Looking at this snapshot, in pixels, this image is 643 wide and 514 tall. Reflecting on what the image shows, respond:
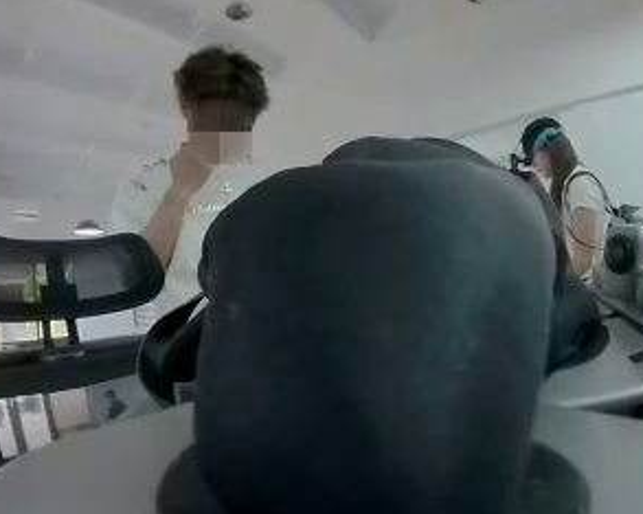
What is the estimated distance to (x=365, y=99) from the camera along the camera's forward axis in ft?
10.697

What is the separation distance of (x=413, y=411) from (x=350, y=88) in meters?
3.794

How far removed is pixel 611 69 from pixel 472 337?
10.688ft

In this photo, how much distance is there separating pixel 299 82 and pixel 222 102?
11.399 feet

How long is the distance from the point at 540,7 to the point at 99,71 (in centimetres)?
488.2

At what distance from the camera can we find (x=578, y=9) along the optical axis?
1.835 metres

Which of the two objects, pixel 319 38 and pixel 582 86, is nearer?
pixel 582 86

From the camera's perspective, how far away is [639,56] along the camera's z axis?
5.339 feet

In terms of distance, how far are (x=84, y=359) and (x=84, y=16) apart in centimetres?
377.7

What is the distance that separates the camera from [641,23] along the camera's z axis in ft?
5.025

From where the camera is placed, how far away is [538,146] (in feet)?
3.317

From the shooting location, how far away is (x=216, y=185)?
0.897 m

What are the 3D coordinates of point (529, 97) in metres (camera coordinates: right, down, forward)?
(1.795, -1.339, 2.293)

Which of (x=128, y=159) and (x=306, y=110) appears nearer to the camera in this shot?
(x=306, y=110)

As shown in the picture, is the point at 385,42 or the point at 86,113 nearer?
the point at 385,42

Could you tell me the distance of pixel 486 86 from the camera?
8.214ft

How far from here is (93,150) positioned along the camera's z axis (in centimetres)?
473.3

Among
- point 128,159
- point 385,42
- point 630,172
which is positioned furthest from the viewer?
point 128,159

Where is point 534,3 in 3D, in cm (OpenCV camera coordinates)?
(188.8, -223.5, 204.9)

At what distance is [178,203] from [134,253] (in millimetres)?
260

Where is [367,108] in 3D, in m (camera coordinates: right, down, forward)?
(0.477, -1.582, 3.271)

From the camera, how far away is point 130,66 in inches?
132.05

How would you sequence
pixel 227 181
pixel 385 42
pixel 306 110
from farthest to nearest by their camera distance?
pixel 306 110 > pixel 385 42 > pixel 227 181
